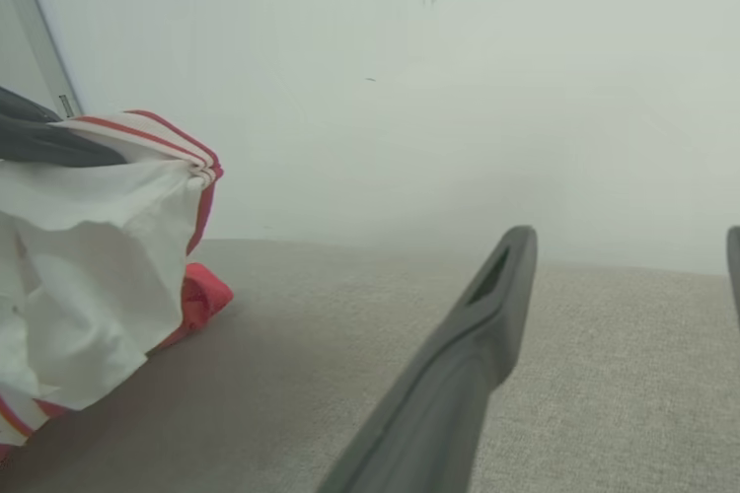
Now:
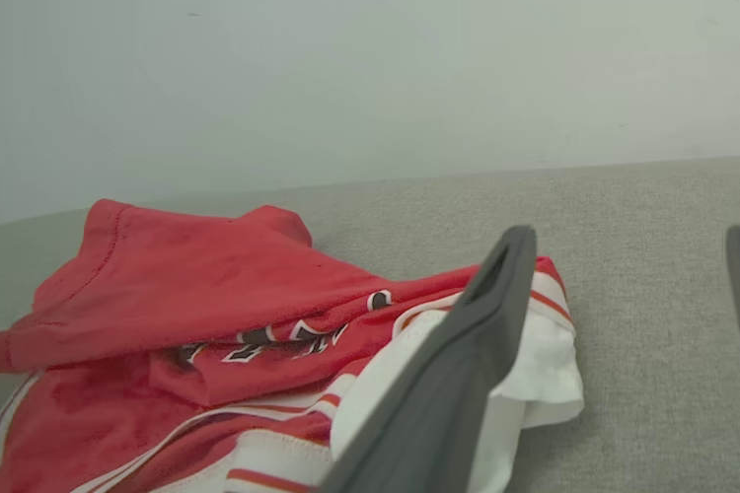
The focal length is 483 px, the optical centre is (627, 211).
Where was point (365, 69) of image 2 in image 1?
[515, 149]
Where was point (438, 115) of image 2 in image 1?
[574, 199]
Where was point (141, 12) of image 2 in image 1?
[333, 77]
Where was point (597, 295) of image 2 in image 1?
out of view
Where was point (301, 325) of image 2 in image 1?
hidden
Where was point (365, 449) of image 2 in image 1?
on the gripper
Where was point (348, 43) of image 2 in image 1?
[505, 125]
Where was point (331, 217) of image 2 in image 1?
hidden
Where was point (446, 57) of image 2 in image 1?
[592, 147]
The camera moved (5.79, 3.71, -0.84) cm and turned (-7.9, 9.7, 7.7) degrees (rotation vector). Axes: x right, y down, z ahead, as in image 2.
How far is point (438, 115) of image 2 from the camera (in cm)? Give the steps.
Match in image 1: (574, 199)
Lens distortion: small
With the camera's turn undone = (574, 199) rotated by (7.9, -9.7, -7.7) degrees = (482, 143)
Disparity in x = 482 - 438 = 44 px
Pixels from centre = 482 - 627 = -145 px
Depth = (focal length * move right - pixels from centre * move ahead) / disparity = (483 * 5.79 - (-145) * (-0.84)) / 44 = (2796.57 - 121.8) / 44 = 2674.77 / 44 = 60.8 cm
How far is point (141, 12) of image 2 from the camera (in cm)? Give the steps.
Match in image 1: (333, 77)
Lens distortion: too large to triangulate
Depth ≈ 54.0 cm
